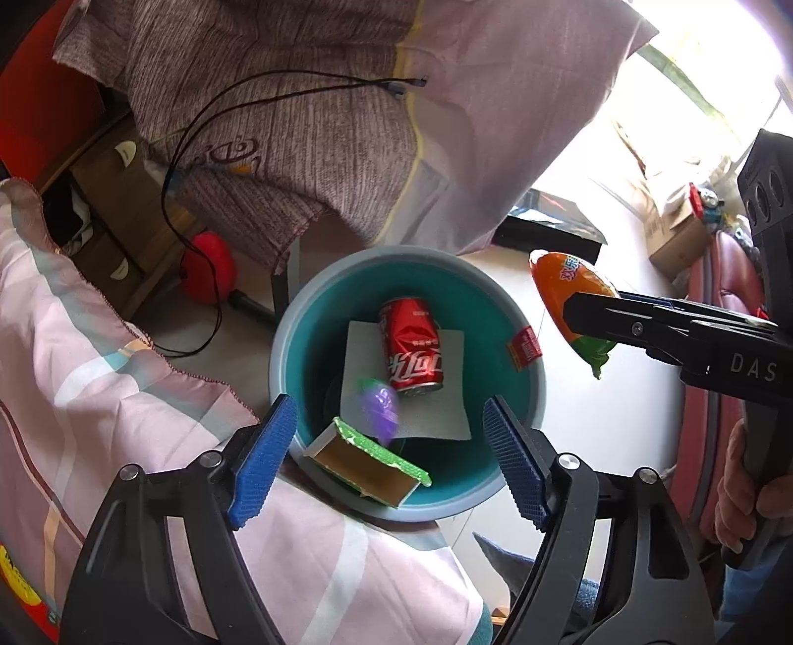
<question>Which way, right or left, is the wrong direction to pan the camera to centre the red ball?</question>
<answer>right</answer>
<question>Turned upside down by a half turn, would the image show the red ball in its left half?</question>
<answer>no</answer>
